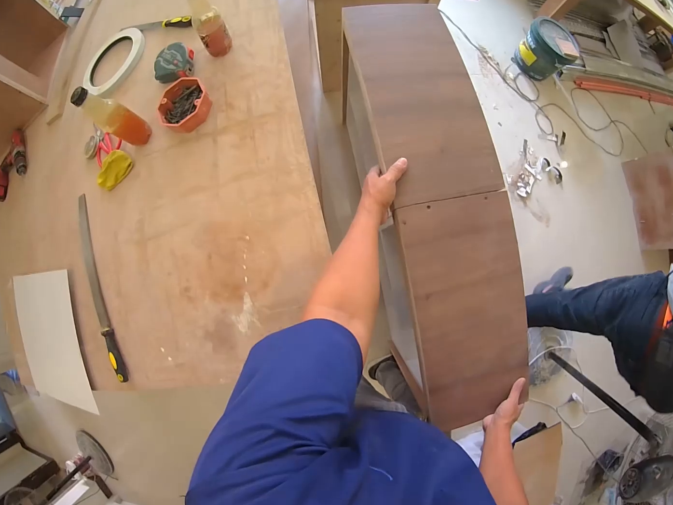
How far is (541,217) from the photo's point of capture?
3.952 feet

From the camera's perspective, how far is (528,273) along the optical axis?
1187 millimetres

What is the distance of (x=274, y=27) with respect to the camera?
0.479m

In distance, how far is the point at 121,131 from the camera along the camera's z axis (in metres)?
0.392

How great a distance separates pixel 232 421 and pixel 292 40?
1.597 meters

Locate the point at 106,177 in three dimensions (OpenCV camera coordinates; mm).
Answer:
(-487, -153, 469)

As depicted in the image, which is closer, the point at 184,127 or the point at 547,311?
the point at 184,127

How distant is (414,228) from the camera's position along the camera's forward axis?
53.1 cm

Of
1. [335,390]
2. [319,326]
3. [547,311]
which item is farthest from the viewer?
[547,311]

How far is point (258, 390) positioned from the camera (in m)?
0.237

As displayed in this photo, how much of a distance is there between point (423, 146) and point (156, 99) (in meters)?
0.561

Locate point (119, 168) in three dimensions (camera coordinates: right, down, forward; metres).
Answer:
(-0.442, -0.165, 0.466)

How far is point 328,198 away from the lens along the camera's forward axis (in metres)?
1.300

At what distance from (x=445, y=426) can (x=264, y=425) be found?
1.652 ft

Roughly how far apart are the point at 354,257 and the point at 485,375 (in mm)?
378

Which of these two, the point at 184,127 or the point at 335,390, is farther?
the point at 184,127

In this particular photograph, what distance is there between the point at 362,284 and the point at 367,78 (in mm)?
407

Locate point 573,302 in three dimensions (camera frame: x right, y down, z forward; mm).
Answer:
(721, 158, 691)

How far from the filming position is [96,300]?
0.471 metres

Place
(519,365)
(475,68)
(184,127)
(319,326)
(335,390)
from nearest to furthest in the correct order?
1. (335,390)
2. (319,326)
3. (184,127)
4. (519,365)
5. (475,68)

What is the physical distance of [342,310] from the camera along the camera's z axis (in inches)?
13.68

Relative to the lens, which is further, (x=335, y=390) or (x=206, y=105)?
(x=206, y=105)

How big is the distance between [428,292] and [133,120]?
25.28 inches
